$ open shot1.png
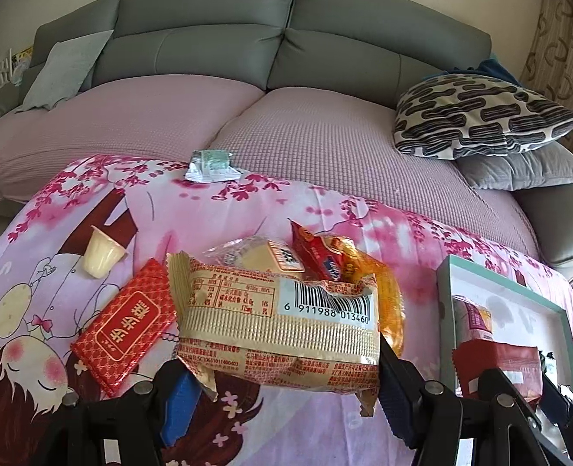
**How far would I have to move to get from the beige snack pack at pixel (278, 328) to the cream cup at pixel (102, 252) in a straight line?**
Around 196 mm.

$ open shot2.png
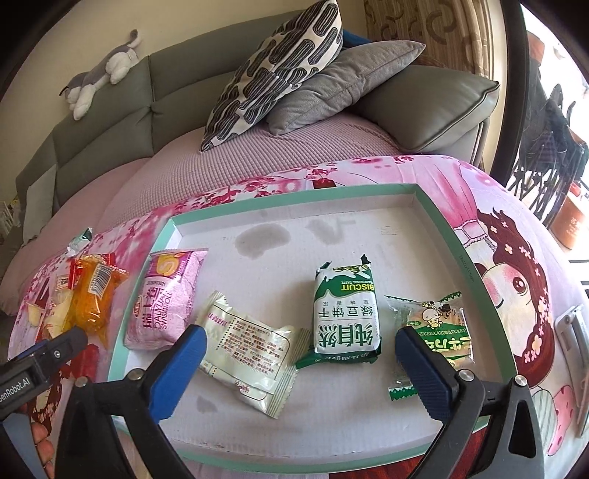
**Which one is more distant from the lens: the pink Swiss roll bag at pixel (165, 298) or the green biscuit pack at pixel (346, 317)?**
It's the pink Swiss roll bag.

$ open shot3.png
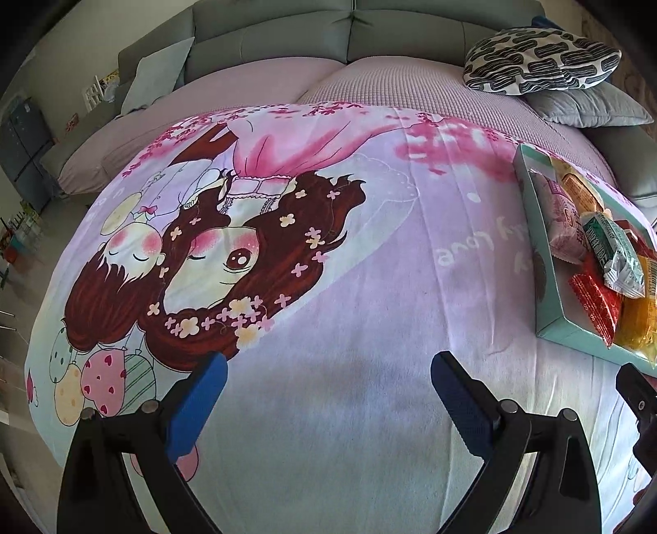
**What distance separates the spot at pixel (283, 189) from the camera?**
It's 215 mm away.

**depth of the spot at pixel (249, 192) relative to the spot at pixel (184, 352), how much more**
It's 71 mm farther away.

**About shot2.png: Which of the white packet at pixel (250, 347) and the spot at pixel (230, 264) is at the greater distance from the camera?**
My answer is the spot at pixel (230, 264).

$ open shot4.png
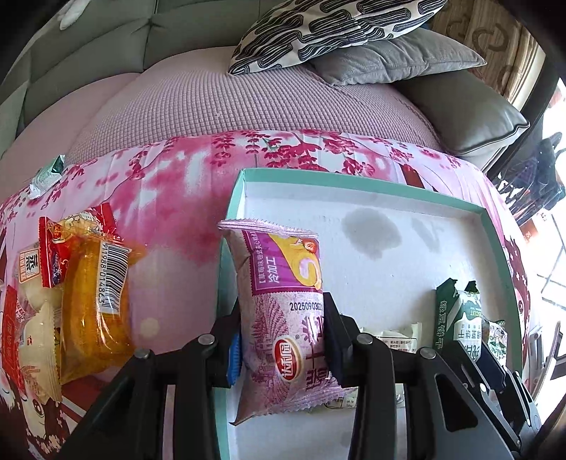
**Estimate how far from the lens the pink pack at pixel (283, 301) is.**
90 mm or so.

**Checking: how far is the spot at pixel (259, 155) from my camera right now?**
Estimated at 198 mm.

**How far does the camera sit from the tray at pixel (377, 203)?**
The depth is 184 mm.

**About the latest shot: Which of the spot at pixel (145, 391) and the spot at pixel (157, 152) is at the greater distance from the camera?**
The spot at pixel (157, 152) is farther.

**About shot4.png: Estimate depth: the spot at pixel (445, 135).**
It's 300 mm away.

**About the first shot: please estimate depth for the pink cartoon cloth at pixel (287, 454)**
Close to 139 mm.

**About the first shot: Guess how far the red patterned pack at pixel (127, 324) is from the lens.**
It's roughly 179 mm from the lens.

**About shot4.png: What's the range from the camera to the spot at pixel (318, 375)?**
It's about 83 mm away.

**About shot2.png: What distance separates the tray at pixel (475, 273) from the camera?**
About 138 mm.

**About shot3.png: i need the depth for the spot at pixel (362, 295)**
About 157 mm from the camera.

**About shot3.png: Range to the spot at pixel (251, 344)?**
Looks like 147 mm.

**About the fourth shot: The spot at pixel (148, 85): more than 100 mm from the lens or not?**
yes

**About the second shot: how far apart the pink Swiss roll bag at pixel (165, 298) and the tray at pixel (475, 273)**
I get 246 mm.

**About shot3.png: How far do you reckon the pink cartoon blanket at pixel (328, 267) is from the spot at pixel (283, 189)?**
Close to 96 mm.

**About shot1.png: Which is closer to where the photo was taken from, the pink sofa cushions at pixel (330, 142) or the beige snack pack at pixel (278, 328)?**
Closer: the beige snack pack

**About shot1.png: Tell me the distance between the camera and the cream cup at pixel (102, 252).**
195 mm or so.

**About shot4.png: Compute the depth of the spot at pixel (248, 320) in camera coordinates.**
90 mm.

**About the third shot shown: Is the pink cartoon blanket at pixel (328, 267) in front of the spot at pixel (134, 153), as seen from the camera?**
yes

